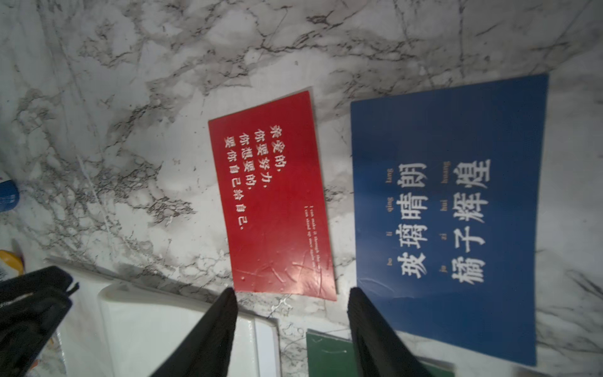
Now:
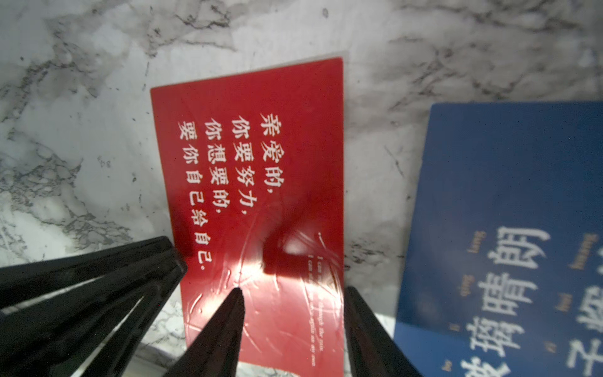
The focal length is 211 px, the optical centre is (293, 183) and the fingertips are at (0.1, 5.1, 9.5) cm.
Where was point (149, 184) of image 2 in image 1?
[204, 172]
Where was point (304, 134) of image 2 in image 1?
[294, 133]
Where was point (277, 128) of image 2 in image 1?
[279, 133]
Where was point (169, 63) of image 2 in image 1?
[215, 98]
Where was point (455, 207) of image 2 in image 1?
[375, 157]
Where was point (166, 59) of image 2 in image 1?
[214, 95]
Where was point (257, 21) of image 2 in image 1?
[262, 70]
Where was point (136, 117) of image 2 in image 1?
[196, 130]
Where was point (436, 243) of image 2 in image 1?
[369, 180]
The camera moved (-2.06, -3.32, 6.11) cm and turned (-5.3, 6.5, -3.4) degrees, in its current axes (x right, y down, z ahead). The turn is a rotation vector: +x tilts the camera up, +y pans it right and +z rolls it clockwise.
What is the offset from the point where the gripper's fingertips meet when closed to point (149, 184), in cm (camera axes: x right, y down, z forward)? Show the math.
Same point in image 1: (204, 172)
Lens distortion: small
With the camera's turn undone = (204, 172) rotated by (5.3, -6.5, 3.4) degrees = (175, 145)
Parallax in y = 145 − 184 = -39 px
Pixels from centre = 145 − 183 = -38 px
Depth = (focal length × move down − pixels from centre × move ahead) / parallax = (211 × (-3.32) − (-38) × 6.11) / (-39) = (-700.52 − (-232.18)) / (-39) = -468.34 / (-39) = 12.0 cm
Right of the camera = (x − centre x) × depth / focal length = (149 − 293) × 12.0 / 211 = -8.2 cm
Down from the camera = (y − centre y) × depth / focal length = (184 − 183) × 12.0 / 211 = 0.1 cm
From the fingertips = (right, down, depth) − fingertips = (-8.2, 0.1, 12.0) − (0.1, 5.1, 9.5) = (-8.3, -5.0, 2.5) cm
Between the fingers? no
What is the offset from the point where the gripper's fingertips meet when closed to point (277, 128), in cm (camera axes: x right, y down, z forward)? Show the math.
Same point in image 1: (279, 133)
Lens distortion: small, but non-square pixels can throw off triangulation
Estimated depth ≈ 9.0 cm
Right of the camera ≈ -0.7 cm
Down from the camera ≈ -2.1 cm
From the fingertips = (right, down, depth) − fingertips = (-0.7, -2.1, 9.0) − (0.1, 5.1, 9.5) = (-0.8, -7.2, -0.5) cm
Between the fingers? no
